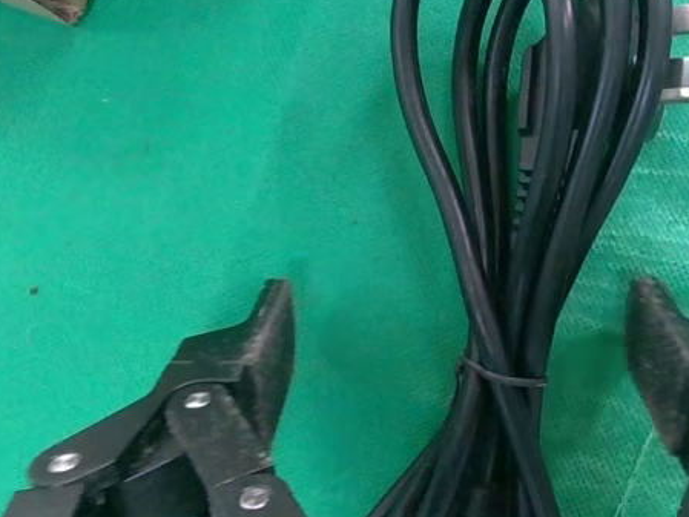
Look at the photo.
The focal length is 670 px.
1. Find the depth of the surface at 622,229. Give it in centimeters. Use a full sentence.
From the viewpoint of this photo, the surface at 622,229 is 16.0 cm away.
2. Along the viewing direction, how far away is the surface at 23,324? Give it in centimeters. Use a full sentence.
The surface at 23,324 has a depth from the camera of 19.9 cm.
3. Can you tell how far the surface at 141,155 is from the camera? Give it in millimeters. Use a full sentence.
The surface at 141,155 is at a depth of 192 mm.
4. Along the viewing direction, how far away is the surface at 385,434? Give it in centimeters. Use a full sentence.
Seen from the camera, the surface at 385,434 lies at a depth of 17.1 cm.
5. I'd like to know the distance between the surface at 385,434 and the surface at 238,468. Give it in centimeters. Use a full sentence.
A straight line from the surface at 385,434 to the surface at 238,468 would be 7.9 cm long.
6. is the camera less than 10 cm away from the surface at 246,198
No
